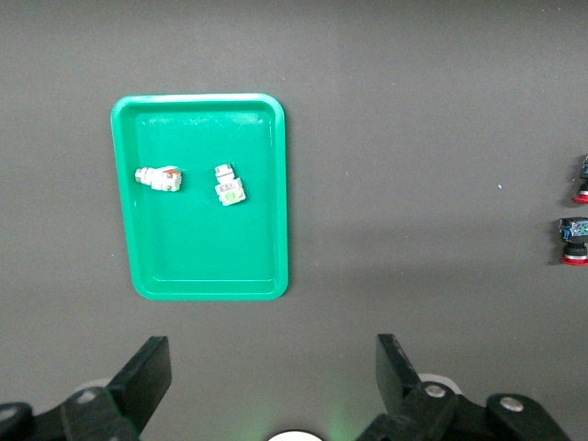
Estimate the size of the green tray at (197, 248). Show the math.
Physical size ≈ 33.2 cm
Opposite edges: (197, 94), (201, 299)
Apparent size = √((201 - 197)² + (299 - 94)²) = 205 px
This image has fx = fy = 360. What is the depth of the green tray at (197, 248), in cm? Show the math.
Depth = focal length · physical size / apparent size = 360 · 33.2 / 205 = 58.3 cm
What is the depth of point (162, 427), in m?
0.708
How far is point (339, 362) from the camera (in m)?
0.660
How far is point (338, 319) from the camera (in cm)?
63.9
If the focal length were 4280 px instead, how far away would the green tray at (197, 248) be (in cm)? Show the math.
Depth = focal length · physical size / apparent size = 4280 · 33.2 / 205 = 693.2 cm
